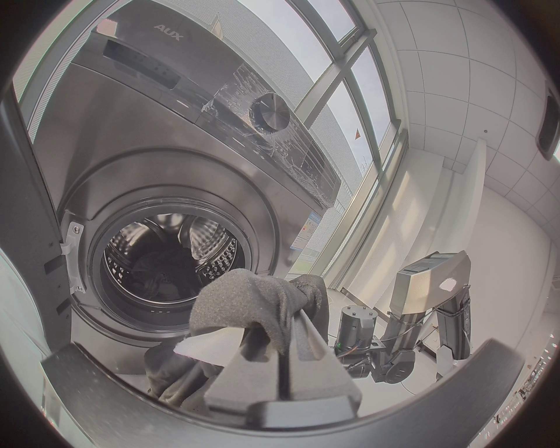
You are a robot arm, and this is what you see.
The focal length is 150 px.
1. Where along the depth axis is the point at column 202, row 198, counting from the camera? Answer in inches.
8.3 in.
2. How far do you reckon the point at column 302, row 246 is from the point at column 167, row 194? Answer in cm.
34.1 cm.
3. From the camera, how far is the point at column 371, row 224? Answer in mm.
2118 mm.
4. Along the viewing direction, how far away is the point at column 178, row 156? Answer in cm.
16.0 cm.
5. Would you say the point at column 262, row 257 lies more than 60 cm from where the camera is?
No.
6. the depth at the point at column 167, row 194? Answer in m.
0.175 m.
